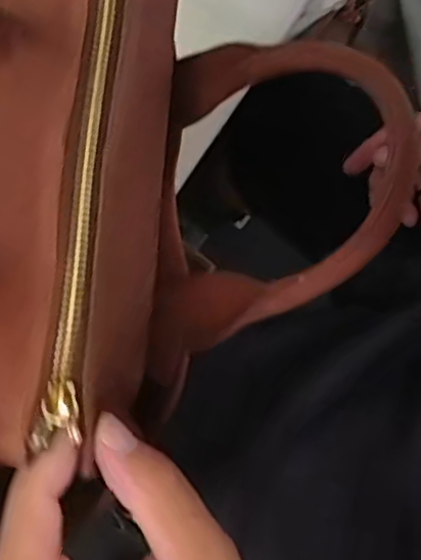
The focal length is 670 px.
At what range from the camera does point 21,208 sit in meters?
0.240

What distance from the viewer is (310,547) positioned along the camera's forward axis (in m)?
0.485

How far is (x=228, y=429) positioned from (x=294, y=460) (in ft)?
0.176

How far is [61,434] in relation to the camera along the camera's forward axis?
0.694ft

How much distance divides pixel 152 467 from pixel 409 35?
811mm

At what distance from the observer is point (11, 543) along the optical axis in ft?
0.649

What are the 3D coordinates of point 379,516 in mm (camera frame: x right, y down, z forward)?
(120, 170, 488)

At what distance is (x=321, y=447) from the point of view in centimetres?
50.2

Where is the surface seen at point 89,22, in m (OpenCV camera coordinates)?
(-0.046, -0.096, 0.250)

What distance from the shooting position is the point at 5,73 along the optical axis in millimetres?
263

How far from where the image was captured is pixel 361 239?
0.814 feet

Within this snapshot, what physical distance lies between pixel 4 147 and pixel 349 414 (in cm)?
34.2

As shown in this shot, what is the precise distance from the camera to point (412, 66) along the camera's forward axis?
917 mm

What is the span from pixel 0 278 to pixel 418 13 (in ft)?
2.513

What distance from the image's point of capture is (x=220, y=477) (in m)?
0.496

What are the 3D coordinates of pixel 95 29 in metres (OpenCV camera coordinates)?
(-0.043, -0.094, 0.250)

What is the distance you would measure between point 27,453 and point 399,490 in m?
0.355
